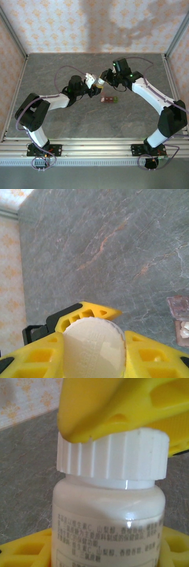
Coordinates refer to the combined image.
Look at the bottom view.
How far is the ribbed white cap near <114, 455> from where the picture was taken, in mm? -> 52 mm
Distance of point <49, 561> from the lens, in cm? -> 6.3 cm
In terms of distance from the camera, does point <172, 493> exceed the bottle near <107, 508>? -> yep
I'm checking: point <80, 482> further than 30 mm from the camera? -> yep
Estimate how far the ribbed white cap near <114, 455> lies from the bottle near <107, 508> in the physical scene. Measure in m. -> 0.018 m
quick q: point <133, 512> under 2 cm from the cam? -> nope
